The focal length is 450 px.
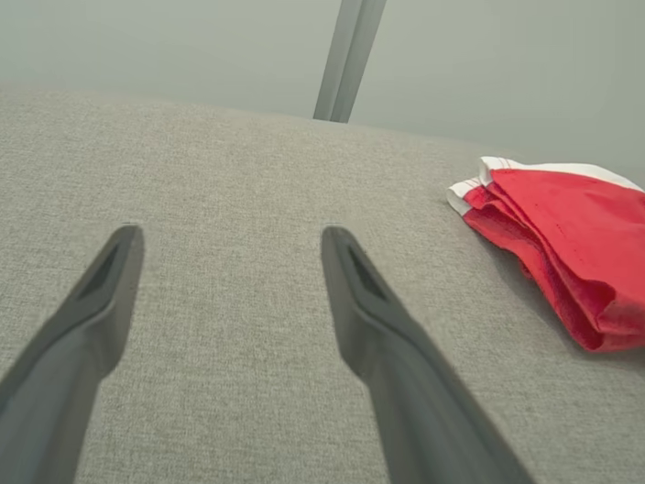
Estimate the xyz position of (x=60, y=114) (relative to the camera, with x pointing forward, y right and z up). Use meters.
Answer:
(0.354, -0.230, 0.115)

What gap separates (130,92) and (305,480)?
71.1 centimetres

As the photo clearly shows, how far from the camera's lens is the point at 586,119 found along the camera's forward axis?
0.906 meters

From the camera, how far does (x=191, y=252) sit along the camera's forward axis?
0.254 metres

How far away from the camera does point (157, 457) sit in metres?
0.170

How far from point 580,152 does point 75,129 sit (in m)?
0.915

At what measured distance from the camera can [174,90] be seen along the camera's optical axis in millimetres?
725

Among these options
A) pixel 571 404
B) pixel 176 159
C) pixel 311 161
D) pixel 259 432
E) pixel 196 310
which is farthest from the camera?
pixel 311 161

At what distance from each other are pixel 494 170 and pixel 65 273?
30.2 cm

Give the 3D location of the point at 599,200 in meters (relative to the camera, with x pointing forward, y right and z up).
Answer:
(0.346, 0.185, 0.030)

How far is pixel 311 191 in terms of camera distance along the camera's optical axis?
1.109 ft

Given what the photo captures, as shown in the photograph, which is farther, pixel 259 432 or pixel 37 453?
pixel 259 432

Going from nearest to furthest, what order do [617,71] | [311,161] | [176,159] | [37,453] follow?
[37,453] < [176,159] < [311,161] < [617,71]

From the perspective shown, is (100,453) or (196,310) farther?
(196,310)

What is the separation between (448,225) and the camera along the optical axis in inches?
13.60

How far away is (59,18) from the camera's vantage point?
62.1cm

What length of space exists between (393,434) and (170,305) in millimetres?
171

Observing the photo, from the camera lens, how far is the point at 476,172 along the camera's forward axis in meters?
0.440

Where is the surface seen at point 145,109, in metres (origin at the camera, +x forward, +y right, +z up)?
(0.402, -0.168, 0.129)

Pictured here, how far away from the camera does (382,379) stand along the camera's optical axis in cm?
8.0

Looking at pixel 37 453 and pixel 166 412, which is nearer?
pixel 37 453

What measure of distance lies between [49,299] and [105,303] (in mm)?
162

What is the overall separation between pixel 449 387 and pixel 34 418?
0.061 meters
